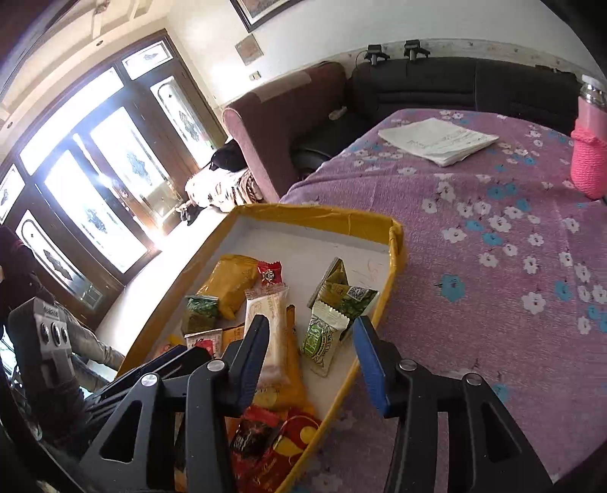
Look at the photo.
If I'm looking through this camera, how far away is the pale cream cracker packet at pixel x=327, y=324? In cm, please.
16.7
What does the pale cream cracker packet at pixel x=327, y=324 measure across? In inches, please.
1.0
